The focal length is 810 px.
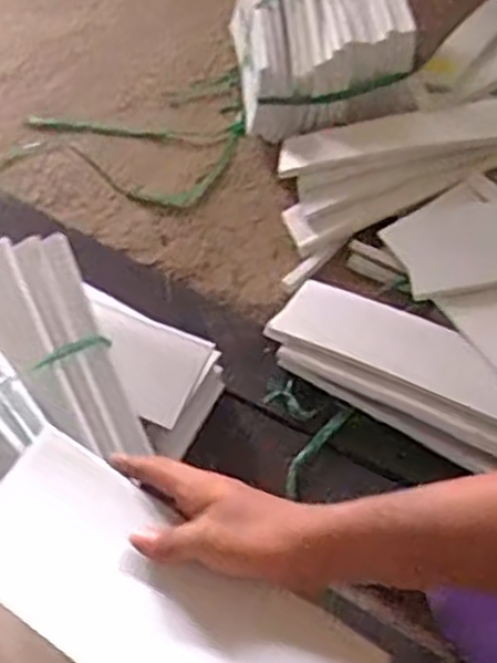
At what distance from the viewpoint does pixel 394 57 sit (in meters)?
1.026

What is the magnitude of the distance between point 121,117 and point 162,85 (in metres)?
0.076

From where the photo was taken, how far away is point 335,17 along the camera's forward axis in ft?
3.533

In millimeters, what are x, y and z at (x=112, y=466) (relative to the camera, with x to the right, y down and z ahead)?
(-99, 99, 579)

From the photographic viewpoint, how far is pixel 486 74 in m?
1.095

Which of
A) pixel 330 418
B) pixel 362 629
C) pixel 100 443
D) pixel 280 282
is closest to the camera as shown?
pixel 362 629

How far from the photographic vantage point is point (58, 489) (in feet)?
1.831

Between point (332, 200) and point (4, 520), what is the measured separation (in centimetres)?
62.2

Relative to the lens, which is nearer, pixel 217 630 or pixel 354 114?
pixel 217 630

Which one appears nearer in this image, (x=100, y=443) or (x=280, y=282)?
(x=100, y=443)

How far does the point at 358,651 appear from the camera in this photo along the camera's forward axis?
49.0cm

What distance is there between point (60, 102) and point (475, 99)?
1.868ft

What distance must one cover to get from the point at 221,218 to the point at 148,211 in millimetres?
103

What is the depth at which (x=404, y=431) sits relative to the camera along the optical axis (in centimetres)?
85.1

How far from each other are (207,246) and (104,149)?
223 mm

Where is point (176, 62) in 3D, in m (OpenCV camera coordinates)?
(-0.107, -0.393, 1.207)

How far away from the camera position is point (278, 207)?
1.041 metres

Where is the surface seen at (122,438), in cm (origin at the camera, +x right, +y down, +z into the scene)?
(-12.6, 10.7, 79.3)

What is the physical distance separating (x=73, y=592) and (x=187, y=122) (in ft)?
2.673

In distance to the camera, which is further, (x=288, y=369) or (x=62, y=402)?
(x=288, y=369)

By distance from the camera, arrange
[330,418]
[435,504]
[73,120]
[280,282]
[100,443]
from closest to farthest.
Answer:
[435,504], [100,443], [330,418], [280,282], [73,120]

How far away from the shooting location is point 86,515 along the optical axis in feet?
1.793

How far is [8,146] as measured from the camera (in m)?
1.144
